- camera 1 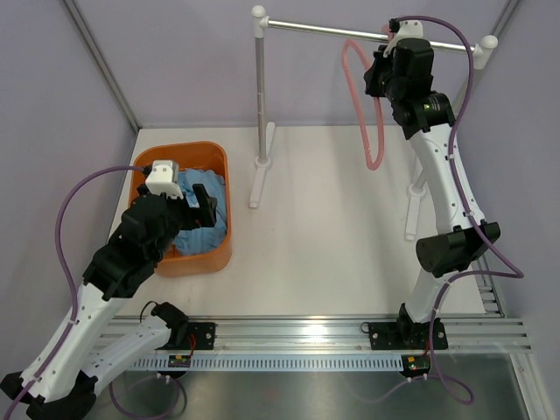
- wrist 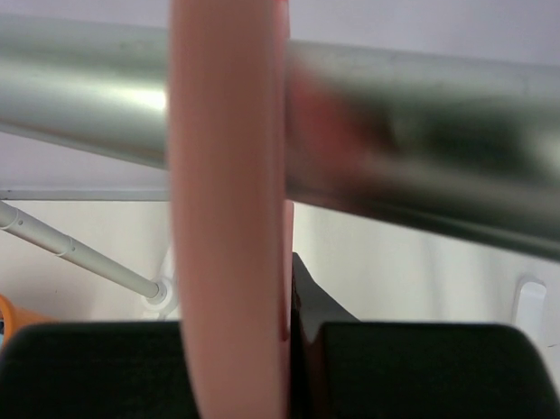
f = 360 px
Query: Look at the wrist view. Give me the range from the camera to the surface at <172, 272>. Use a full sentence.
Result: The surface at <172, 272> is at a depth of 59.2 centimetres.
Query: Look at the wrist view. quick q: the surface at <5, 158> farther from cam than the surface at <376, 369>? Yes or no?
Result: yes
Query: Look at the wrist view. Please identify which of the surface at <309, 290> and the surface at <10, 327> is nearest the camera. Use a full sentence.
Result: Looking at the surface at <309, 290> and the surface at <10, 327>, the camera sits closer to the surface at <309, 290>.
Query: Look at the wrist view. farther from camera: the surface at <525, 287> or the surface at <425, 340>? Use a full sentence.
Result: Of the surface at <525, 287> and the surface at <425, 340>, the one sitting further away is the surface at <525, 287>.
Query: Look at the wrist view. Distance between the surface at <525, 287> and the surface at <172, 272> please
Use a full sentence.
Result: The actual distance between the surface at <525, 287> and the surface at <172, 272> is close to 53.3 centimetres.
